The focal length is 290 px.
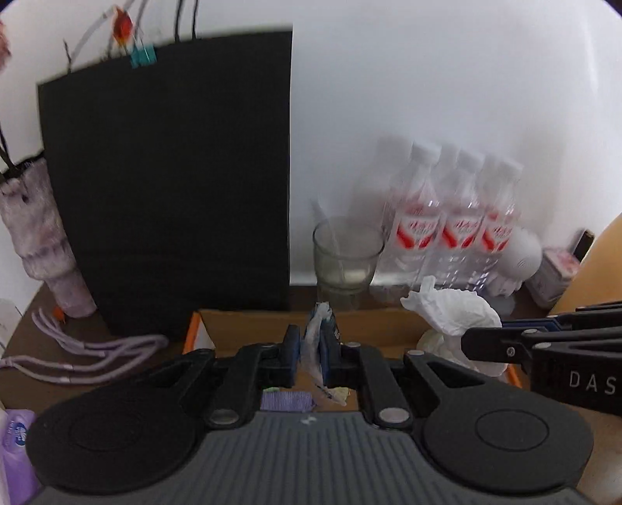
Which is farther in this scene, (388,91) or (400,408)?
(388,91)

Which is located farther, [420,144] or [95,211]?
[420,144]

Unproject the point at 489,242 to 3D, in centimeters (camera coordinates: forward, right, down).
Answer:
(33.7, 24.0, -2.4)

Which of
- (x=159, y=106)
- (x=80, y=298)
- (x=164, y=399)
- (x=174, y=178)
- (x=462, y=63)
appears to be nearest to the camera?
(x=164, y=399)

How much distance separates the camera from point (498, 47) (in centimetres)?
22.5

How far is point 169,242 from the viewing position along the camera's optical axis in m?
0.255

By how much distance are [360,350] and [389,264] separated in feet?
0.910

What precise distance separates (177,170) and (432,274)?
331mm

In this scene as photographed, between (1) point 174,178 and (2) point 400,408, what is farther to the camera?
(1) point 174,178

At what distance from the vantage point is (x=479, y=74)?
0.251 meters

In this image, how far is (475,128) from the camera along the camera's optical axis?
0.296 m

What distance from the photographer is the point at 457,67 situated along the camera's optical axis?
9.79 inches

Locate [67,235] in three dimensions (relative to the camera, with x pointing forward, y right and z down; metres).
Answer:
(0.242, -0.274, -0.027)

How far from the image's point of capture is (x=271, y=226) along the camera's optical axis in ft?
0.803

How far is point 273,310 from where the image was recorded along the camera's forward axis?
0.309 m

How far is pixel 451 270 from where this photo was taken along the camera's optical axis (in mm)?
369

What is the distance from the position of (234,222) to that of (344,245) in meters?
0.165

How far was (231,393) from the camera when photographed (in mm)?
67

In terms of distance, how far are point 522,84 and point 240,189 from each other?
37.7 cm

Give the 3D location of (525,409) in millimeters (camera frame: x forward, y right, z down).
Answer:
(51, 54, 38)

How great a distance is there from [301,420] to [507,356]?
5.82 inches

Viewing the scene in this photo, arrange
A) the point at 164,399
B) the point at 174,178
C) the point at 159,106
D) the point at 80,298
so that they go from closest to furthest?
1. the point at 164,399
2. the point at 159,106
3. the point at 174,178
4. the point at 80,298

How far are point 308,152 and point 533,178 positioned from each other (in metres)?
0.347
